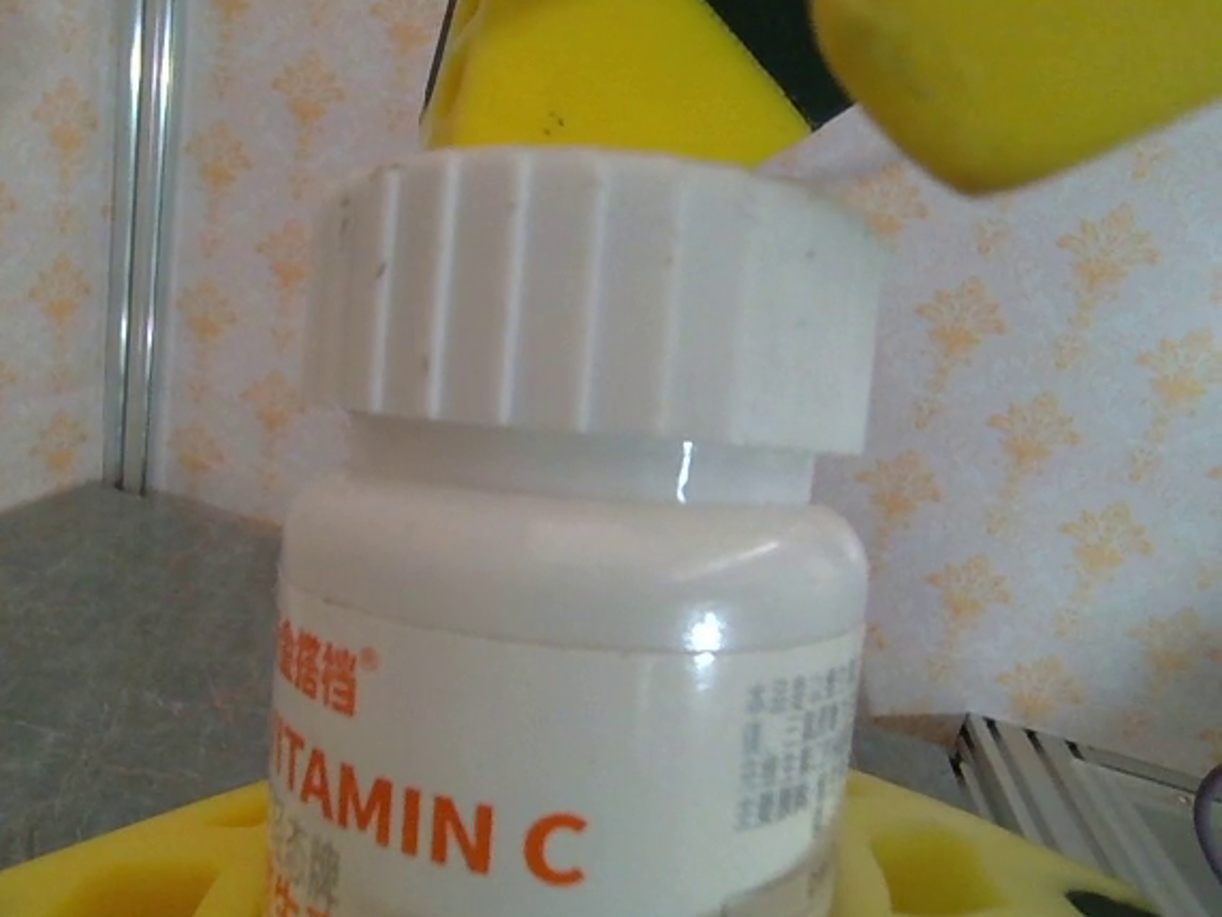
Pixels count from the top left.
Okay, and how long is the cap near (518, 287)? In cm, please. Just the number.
4

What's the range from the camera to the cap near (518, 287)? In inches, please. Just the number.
2

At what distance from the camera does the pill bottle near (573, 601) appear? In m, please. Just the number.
0.05

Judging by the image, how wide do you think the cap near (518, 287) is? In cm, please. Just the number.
2

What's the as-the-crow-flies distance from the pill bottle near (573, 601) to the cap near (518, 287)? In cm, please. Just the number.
2

